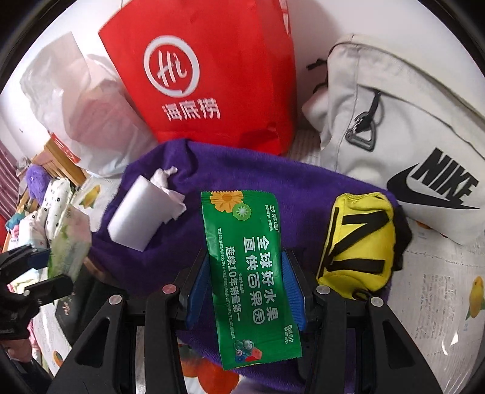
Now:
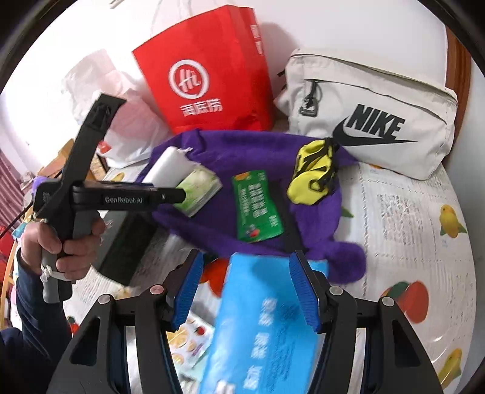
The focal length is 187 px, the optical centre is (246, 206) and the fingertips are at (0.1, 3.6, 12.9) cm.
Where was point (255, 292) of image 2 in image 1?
out of view
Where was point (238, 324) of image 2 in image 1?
out of view
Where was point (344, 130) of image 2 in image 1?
[407, 182]
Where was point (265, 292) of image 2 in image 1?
out of view
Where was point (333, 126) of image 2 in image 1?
[392, 172]
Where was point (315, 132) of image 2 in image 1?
[362, 172]
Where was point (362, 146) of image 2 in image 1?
[422, 205]
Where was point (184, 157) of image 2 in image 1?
[164, 187]
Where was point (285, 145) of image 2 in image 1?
[316, 184]
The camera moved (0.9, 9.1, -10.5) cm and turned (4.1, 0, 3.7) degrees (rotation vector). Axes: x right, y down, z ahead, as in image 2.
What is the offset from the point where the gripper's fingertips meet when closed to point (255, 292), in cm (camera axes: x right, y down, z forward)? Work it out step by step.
In image 1: out of view, so can't triangulate
Depth by eye ≈ 14.1 cm
Right of the camera ≈ 0.8 cm
Down from the camera ≈ 7.1 cm
From the fingertips = (right, down, depth) - fingertips = (0.8, 7.1, 14.1) - (0.1, 3.6, 12.9) = (0.7, 3.5, 1.2) cm
Between the fingers? no
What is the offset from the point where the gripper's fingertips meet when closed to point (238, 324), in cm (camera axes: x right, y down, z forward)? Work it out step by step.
In image 1: out of view, so can't triangulate
Depth by eye ≈ 12.8 cm
Right of the camera ≈ -0.7 cm
Down from the camera ≈ 9.5 cm
From the fingertips = (right, down, depth) - fingertips = (-0.7, 9.5, 12.8) - (0.1, 3.6, 12.9) = (-0.8, 5.9, -0.1) cm
Between the fingers? no
